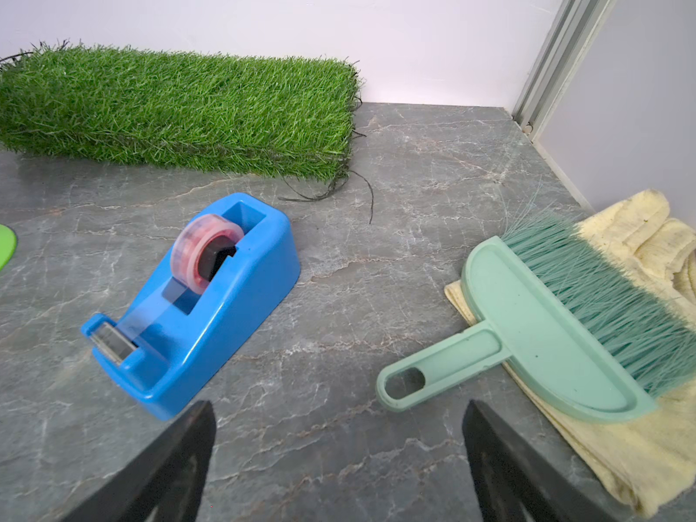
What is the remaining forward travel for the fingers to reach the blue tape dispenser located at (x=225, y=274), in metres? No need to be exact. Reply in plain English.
The forward distance from the fingertips along the approach axis to the blue tape dispenser is 0.07 m.
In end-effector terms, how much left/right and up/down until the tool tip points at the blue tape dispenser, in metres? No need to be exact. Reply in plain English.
For a straight-on approach to the blue tape dispenser, shift the end effector 0.06 m left and 0.01 m up.
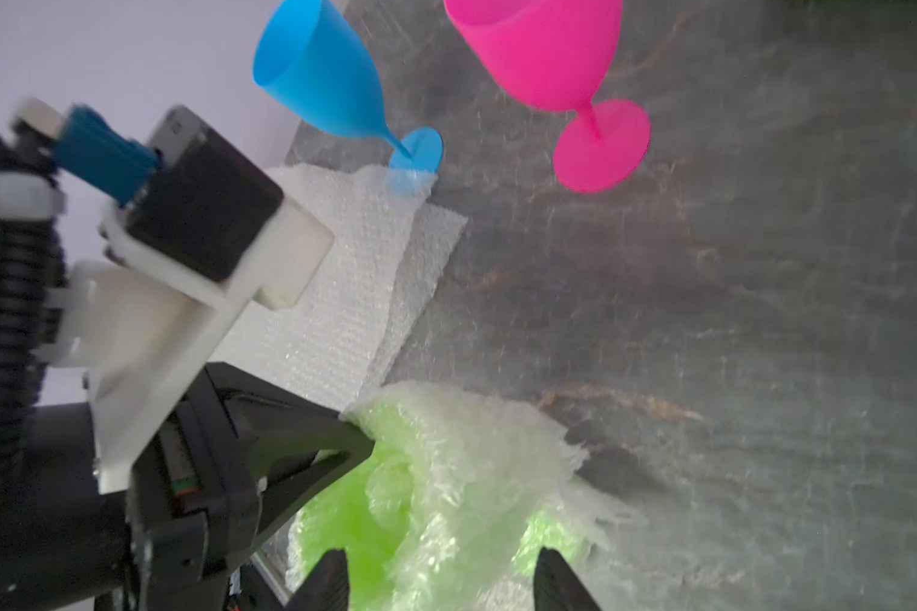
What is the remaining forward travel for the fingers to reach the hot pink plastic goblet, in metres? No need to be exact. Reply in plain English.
The forward distance from the fingertips along the approach axis to the hot pink plastic goblet is 0.18 m.
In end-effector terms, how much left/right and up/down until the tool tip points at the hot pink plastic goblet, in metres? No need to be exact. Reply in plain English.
For a straight-on approach to the hot pink plastic goblet, shift the end effector 0.05 m right and 0.12 m up.
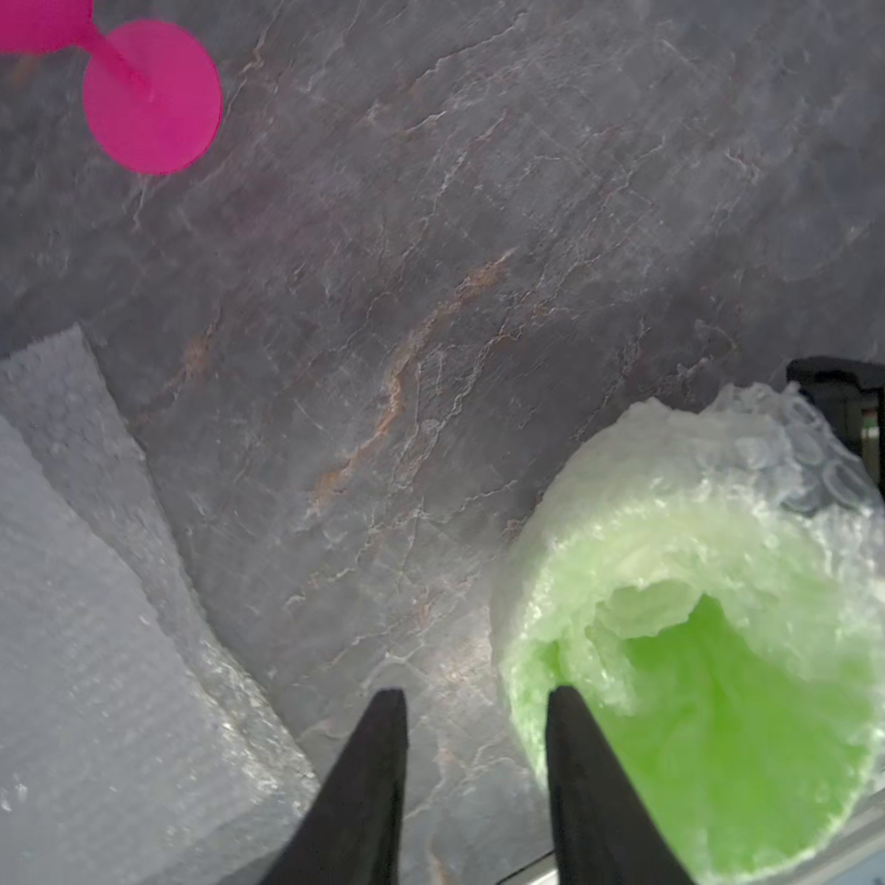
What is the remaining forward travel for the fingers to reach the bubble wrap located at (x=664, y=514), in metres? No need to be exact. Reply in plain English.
The forward distance from the fingertips along the approach axis to the bubble wrap located at (x=664, y=514) is 0.03 m.
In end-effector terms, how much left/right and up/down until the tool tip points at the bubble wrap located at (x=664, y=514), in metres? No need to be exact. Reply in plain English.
For a straight-on approach to the bubble wrap located at (x=664, y=514), shift the end effector 0.05 m right and 0.02 m up.
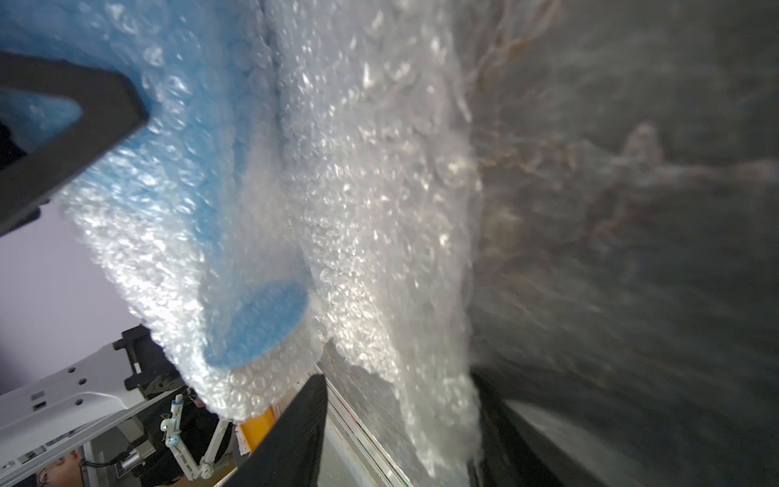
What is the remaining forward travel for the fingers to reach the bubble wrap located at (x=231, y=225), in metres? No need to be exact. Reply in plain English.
The forward distance from the fingertips along the approach axis to the bubble wrap located at (x=231, y=225) is 0.04 m.
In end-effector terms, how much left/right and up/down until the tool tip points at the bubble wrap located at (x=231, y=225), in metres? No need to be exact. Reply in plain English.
For a straight-on approach to the bubble wrap located at (x=231, y=225), shift the end effector 0.07 m left and 0.04 m up.
